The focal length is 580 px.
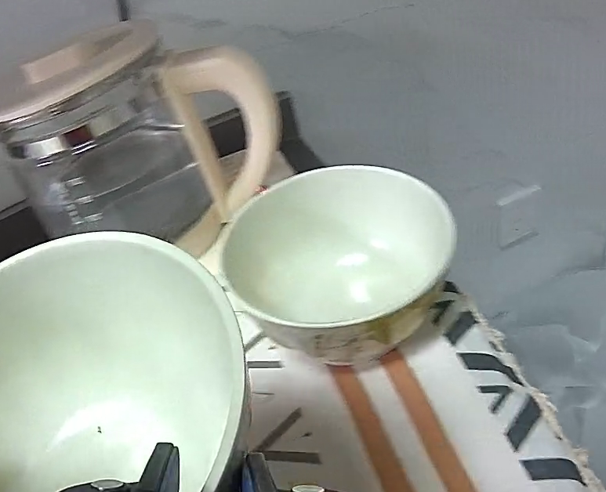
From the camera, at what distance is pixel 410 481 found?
30.2 centimetres

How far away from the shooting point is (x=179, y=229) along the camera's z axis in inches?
16.62

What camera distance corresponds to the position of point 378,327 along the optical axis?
31.6 centimetres

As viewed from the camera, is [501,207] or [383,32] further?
[501,207]

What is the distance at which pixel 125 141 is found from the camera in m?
0.371

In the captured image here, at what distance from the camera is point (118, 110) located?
0.360 meters

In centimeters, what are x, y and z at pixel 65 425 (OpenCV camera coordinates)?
(-8.8, 6.6, 19.6)

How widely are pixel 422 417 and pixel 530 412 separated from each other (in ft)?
0.219

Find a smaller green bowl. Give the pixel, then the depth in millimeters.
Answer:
[339, 255], 422 millimeters

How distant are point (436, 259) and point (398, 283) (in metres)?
0.054

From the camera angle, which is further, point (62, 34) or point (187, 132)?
point (62, 34)

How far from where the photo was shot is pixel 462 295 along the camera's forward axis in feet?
1.317

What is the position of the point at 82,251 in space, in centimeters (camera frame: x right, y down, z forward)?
(-7.4, 0.1, 18.7)

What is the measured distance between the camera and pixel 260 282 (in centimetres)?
39.6

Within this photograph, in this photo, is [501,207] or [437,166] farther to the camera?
[501,207]

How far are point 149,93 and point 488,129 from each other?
506 millimetres

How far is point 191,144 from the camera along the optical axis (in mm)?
411

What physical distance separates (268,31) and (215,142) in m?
0.126
